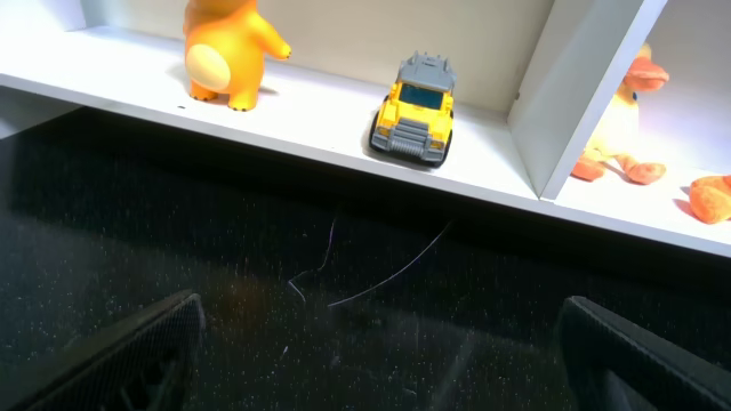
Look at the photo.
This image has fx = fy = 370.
### Can I get the width of the truck @ (422, 109)?
A. 53 mm B. 27 mm C. 13 mm
A

### At what distance from the camera does the truck @ (422, 109) appear?
A. 192 mm B. 277 mm
B

